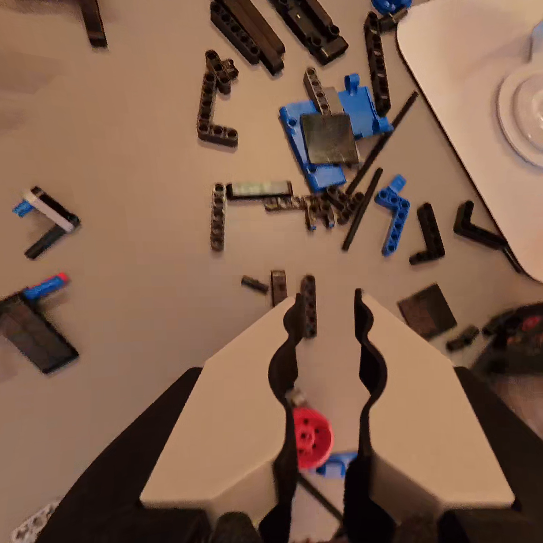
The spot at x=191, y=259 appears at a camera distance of 219 millimetres.
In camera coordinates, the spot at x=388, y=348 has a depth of 95 millimetres.
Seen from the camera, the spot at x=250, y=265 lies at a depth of 221 millimetres.
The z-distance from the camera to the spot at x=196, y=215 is 226 millimetres.
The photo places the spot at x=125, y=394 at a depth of 195 millimetres.
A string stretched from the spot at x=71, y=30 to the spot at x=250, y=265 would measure 164 millimetres.
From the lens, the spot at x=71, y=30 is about 248 millimetres away.
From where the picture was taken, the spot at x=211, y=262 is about 219 millimetres away.
